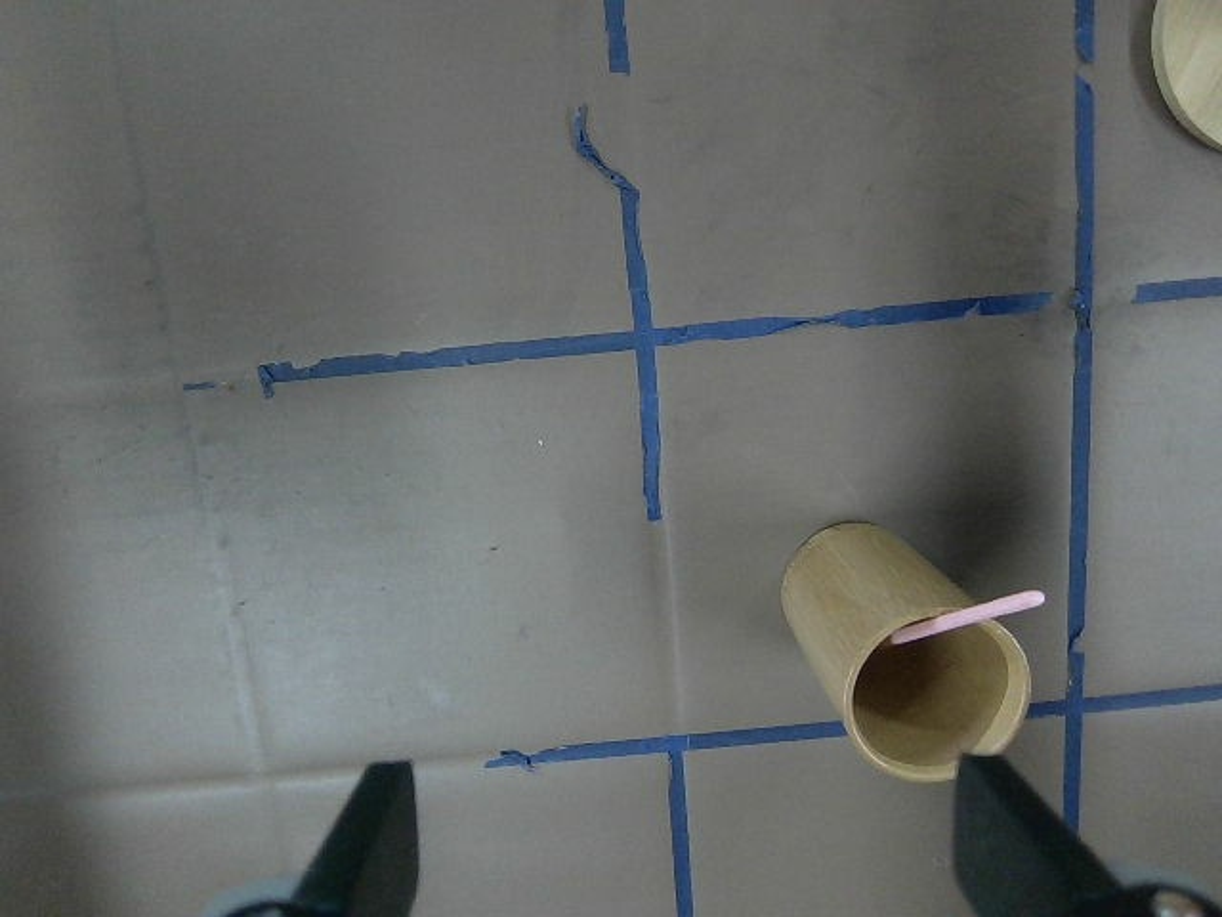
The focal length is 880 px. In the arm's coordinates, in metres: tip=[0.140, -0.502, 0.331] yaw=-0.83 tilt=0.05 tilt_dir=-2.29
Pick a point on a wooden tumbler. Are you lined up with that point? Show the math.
Wooden tumbler: at (936, 698)
Spot straight below the gripper: (635, 479)
Offset right in the picture ≈ 0.145 m
Offset up in the picture ≈ -0.100 m
Picture right, in the arm's axes = (cos(yaw), sin(yaw)) = (cos(-0.83), sin(-0.83)) = (0.675, -0.738)
Picture up, in the arm's axes = (-sin(yaw), cos(yaw)) = (0.738, 0.675)
Move = offset right × picture right + offset up × picture up = 0.145 × (0.675, -0.738) + (-0.100) × (0.738, 0.675) = (0.024, -0.175) m
Target = tip + move = (0.140, -0.502) + (0.024, -0.175) = (0.164, -0.677) m
Distance to move = √(0.024² + (-0.175)²) = 0.177 m
Lined up (within 0.02 m)? 0.177 ≥ 0.02, so no
